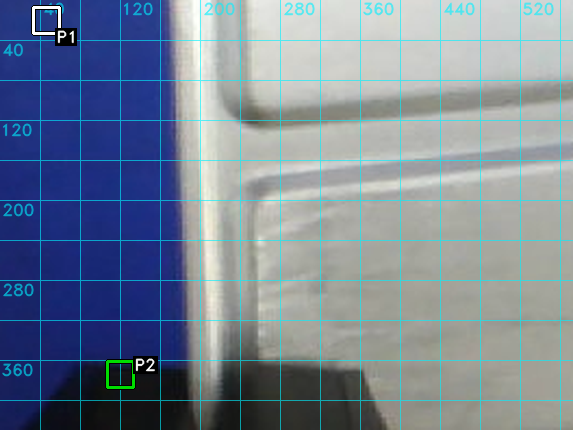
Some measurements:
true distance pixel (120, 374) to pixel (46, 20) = 21.2 centimetres
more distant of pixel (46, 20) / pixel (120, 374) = pixel (46, 20)
